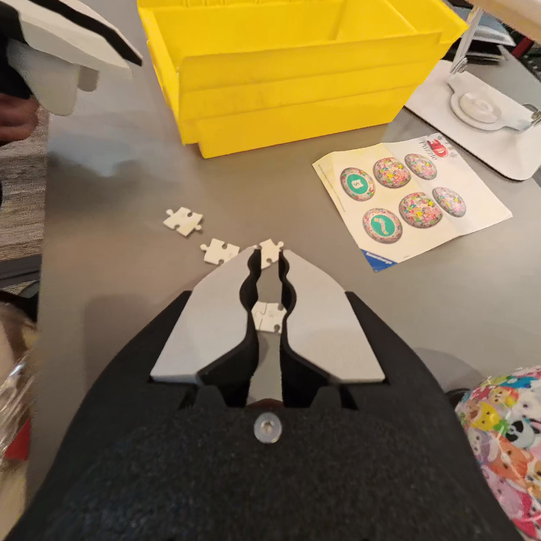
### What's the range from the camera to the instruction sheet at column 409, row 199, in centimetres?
Looks like 26.5 cm.

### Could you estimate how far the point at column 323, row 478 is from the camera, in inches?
Close to 1.7 in.

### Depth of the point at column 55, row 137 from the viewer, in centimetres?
The depth is 25.1 cm.

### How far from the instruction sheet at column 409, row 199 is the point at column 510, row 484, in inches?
My estimate is 9.7 in.

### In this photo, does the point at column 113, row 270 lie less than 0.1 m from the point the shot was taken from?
No.

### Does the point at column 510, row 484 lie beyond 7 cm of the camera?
Yes.

